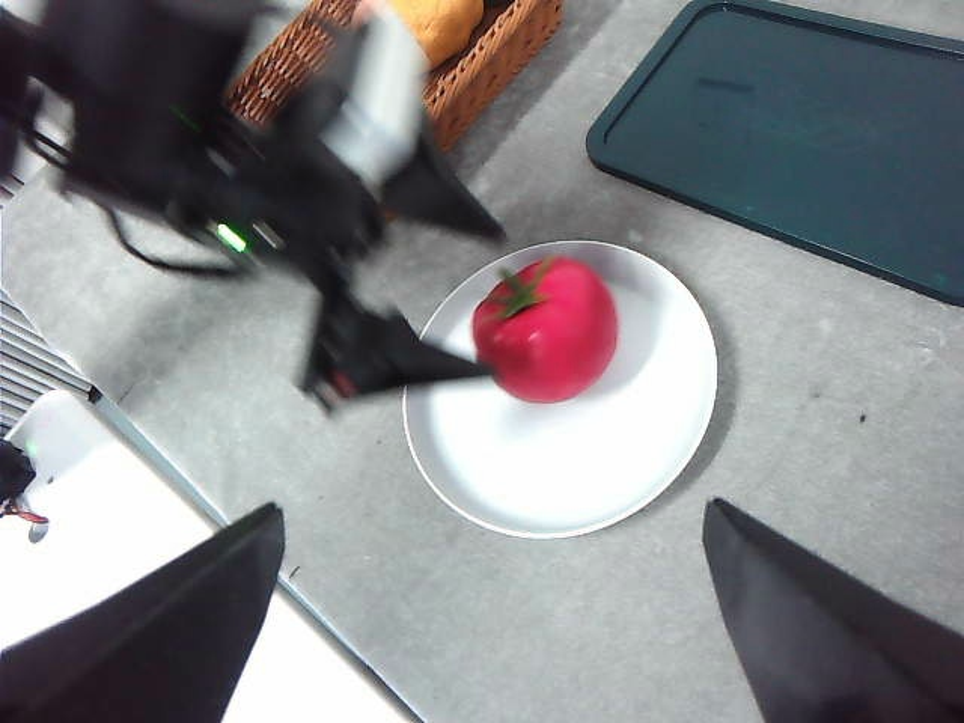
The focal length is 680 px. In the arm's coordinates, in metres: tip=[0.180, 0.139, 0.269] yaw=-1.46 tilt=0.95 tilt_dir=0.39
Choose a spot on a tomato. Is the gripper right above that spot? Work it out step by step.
Tomato: at (547, 330)
Where the gripper would land: (680, 670)
Error right in the picture: about -0.034 m
Error up in the picture: about 0.146 m
Picture right, in the arm's axes = (cos(yaw), sin(yaw)) = (cos(-1.46), sin(-1.46)) = (0.111, -0.994)
Picture up, in the arm's axes = (-sin(yaw), cos(yaw)) = (0.994, 0.111)
Move = error right * picture right + error up * picture up = -0.034 * (0.111, -0.994) + 0.146 * (0.994, 0.111) = (0.141, 0.050) m
New position = tip + move = (0.180, 0.139) + (0.141, 0.050) = (0.321, 0.189) m
Length of the move = sqrt(0.141^2 + 0.050^2) = 0.150 m
Lined up (within 0.02 m)? 0.150 >= 0.02, so no
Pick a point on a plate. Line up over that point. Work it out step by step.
Plate: at (603, 452)
Where the gripper would land: (680, 670)
Error right in the picture: about -0.026 m
Error up in the picture: about 0.109 m
Picture right, in the arm's axes = (cos(yaw), sin(yaw)) = (cos(-1.46), sin(-1.46)) = (0.111, -0.994)
Picture up, in the arm's axes = (-sin(yaw), cos(yaw)) = (0.994, 0.111)
Move = error right * picture right + error up * picture up = -0.026 * (0.111, -0.994) + 0.109 * (0.994, 0.111) = (0.105, 0.038) m
New position = tip + move = (0.180, 0.139) + (0.105, 0.038) = (0.285, 0.177) m
Length of the move = sqrt(0.105^2 + 0.038^2) = 0.112 m
Already lined up (within 0.02 m)? 0.112 >= 0.02, so no
